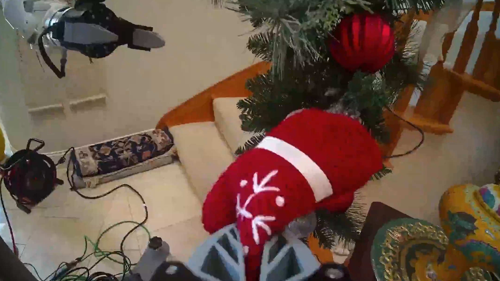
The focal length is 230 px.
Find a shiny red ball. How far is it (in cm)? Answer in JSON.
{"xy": [362, 41], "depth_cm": 23.1}
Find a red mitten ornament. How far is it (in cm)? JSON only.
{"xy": [312, 161], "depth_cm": 10.0}
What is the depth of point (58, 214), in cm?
114.1
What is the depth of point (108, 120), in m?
1.472
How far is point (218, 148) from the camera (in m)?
1.545
